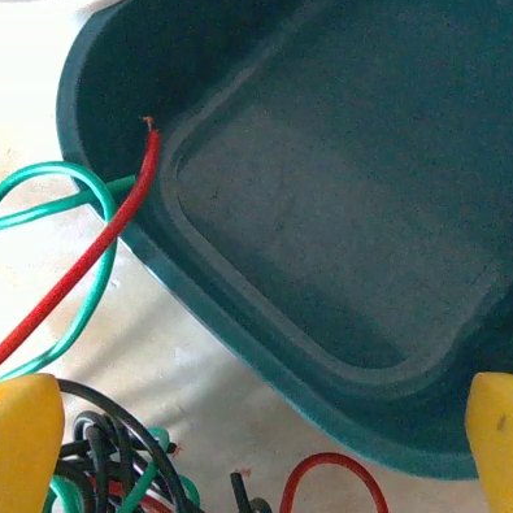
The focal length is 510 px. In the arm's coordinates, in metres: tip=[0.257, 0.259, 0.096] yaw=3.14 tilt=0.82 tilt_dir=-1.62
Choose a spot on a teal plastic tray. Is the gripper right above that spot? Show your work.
Teal plastic tray: at (413, 188)
Where the gripper would land: (253, 401)
Offset right in the picture ≈ 0.063 m
Offset up in the picture ≈ 0.077 m
Picture right, in the arm's axes = (cos(yaw), sin(yaw)) = (cos(3.14), sin(3.14)) = (-1.000, 0.002)
Picture up, in the arm's axes = (-sin(yaw), cos(yaw)) = (-0.002, -1.000)
Move = offset right × picture right + offset up × picture up = 0.063 × (-1.000, 0.002) + 0.077 × (-0.002, -1.000) = (-0.063, -0.077) m
New position = tip + move = (0.257, 0.259) + (-0.063, -0.077) = (0.194, 0.182) m
Length of the move = √((-0.063)² + (-0.077)²) = 0.099 m
Lined up (within 0.02 m)? 0.099 ≥ 0.02, so no
